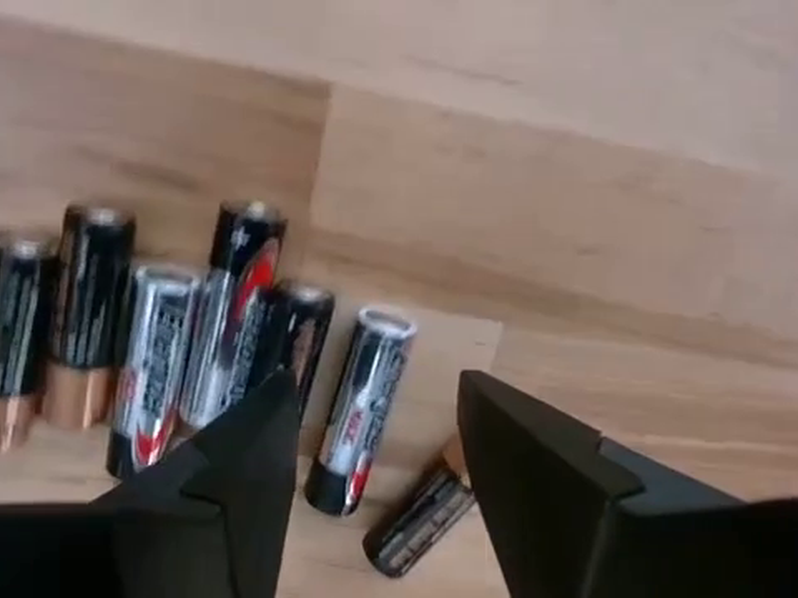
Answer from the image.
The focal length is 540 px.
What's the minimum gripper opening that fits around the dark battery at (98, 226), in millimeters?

14 mm

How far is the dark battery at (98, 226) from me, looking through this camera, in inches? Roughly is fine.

4 in

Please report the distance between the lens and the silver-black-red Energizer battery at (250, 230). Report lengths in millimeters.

111 mm

